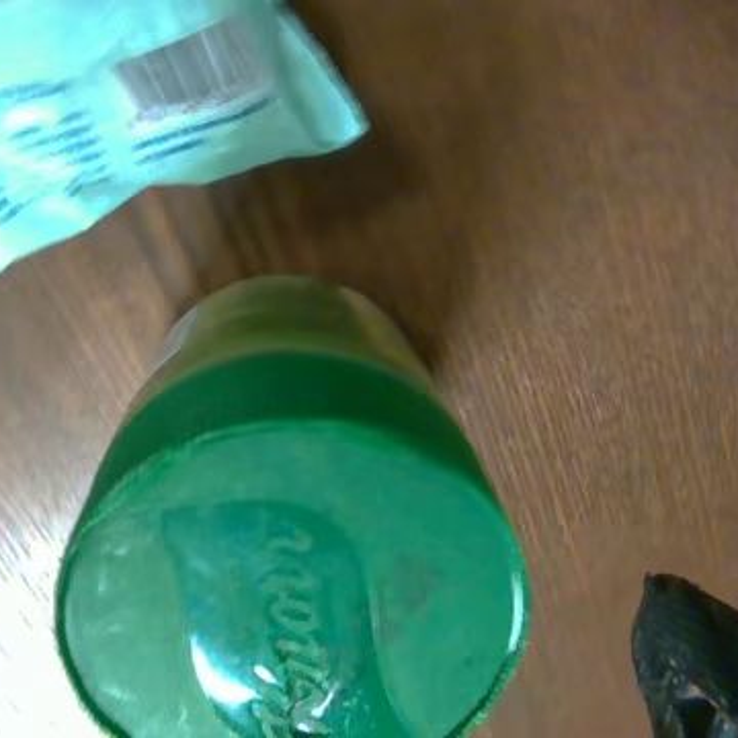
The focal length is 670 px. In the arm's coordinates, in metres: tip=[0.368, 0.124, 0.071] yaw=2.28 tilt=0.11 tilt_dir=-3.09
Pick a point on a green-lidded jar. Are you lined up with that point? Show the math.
Green-lidded jar: pixel (292, 581)
Going straight down, the gripper lands at: (287, 610)
Offset right in the image ≈ 0.001 m
Offset up in the image ≈ 0.010 m
Image right, in the arm's axes = (cos(yaw), sin(yaw)) = (cos(2.28), sin(2.28)) = (-0.651, 0.759)
Image up, in the arm's axes = (-sin(yaw), cos(yaw)) = (-0.759, -0.651)
Move = offset right × image right + offset up × image up = 0.001 × (-0.651, 0.759) + 0.010 × (-0.759, -0.651) = (-0.008, -0.006) m
Goal = tip + move = (0.368, 0.124) + (-0.008, -0.006) = (0.360, 0.118) m
Length of the move = √((-0.008)² + (-0.006)²) = 0.010 m
Lined up (within 0.02 m)? 0.010 < 0.02, so yes
